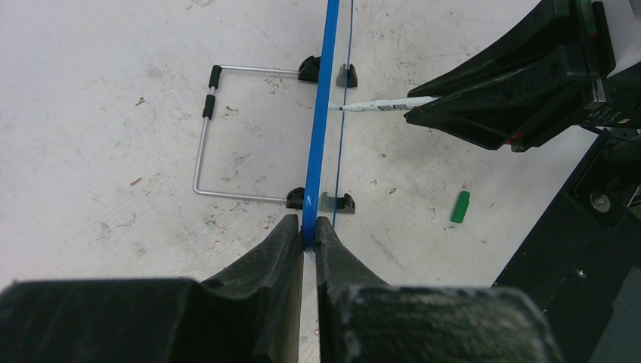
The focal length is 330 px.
Euclidean distance to the white marker from fingertips: 17.2 centimeters
